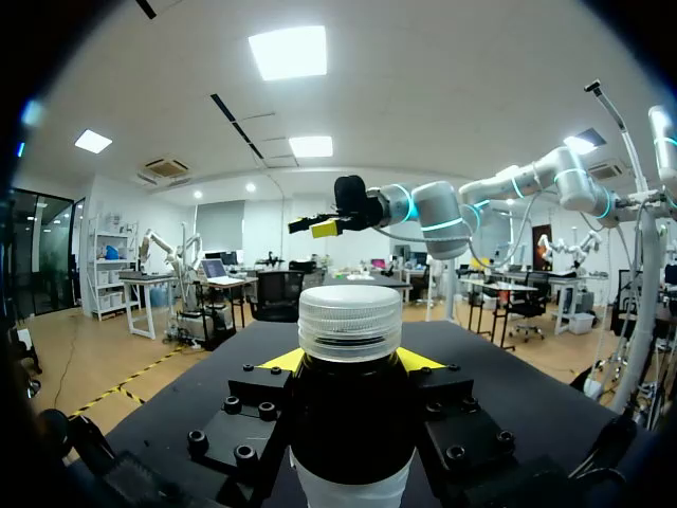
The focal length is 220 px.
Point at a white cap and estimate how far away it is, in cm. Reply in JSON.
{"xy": [349, 323], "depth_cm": 8.1}
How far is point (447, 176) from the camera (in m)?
2.91
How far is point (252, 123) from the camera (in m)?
1.66
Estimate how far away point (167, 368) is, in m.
1.21
